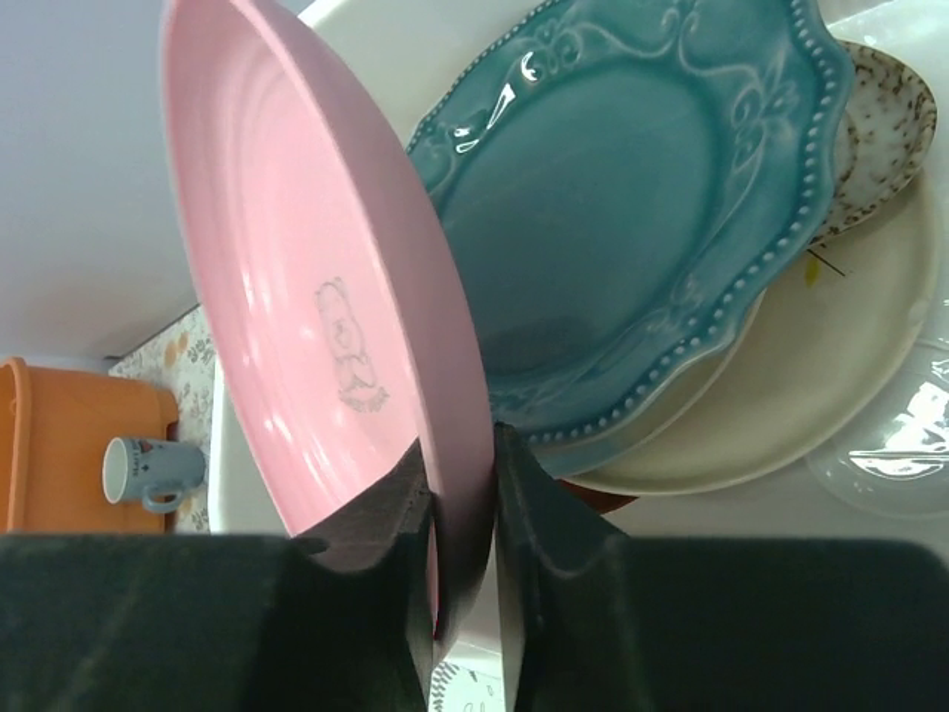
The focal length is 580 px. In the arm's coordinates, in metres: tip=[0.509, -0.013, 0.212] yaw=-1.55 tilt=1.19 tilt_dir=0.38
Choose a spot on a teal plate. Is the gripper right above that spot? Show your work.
Teal plate: pixel (625, 166)
Spot straight below the gripper: (625, 446)
Error right in the picture ~ 0.015 m
Error up in the picture ~ 0.096 m
Picture right, in the arm's axes = (cos(yaw), sin(yaw)) = (cos(-1.55), sin(-1.55)) = (0.021, -1.000)
Picture up, in the arm's axes = (-sin(yaw), cos(yaw)) = (1.000, 0.021)
Move = error right * picture right + error up * picture up = 0.015 * (0.021, -1.000) + 0.096 * (1.000, 0.021) = (0.096, -0.013) m
Target = tip + move = (0.509, -0.013) + (0.096, -0.013) = (0.605, -0.026) m
Length of the move = sqrt(0.096**2 + (-0.013)**2) = 0.097 m
Lined up (within 0.02 m)? 0.097 >= 0.02, so no
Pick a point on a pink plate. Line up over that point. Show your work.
Pink plate: pixel (328, 281)
Spot straight below the gripper: (625, 446)
Error right in the picture ~ -0.059 m
Error up in the picture ~ 0.052 m
Picture right, in the arm's axes = (cos(yaw), sin(yaw)) = (cos(-1.55), sin(-1.55)) = (0.021, -1.000)
Picture up, in the arm's axes = (-sin(yaw), cos(yaw)) = (1.000, 0.021)
Move = error right * picture right + error up * picture up = -0.059 * (0.021, -1.000) + 0.052 * (1.000, 0.021) = (0.051, 0.060) m
Target = tip + move = (0.509, -0.013) + (0.051, 0.060) = (0.560, 0.047) m
Length of the move = sqrt(0.051**2 + 0.060**2) = 0.079 m
Lined up before the move (within 0.02 m)? 0.079 >= 0.02, so no
